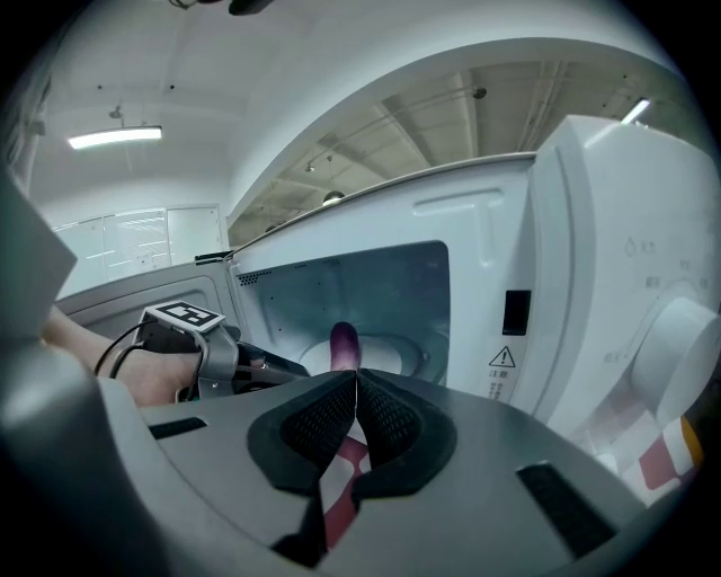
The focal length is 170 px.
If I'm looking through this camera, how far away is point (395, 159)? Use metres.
3.870m
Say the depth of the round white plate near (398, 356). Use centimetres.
26.1cm
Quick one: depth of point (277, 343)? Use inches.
11.5in
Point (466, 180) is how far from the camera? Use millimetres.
61mm
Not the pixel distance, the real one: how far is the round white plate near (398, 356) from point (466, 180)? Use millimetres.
259mm
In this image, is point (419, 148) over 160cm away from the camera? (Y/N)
Y
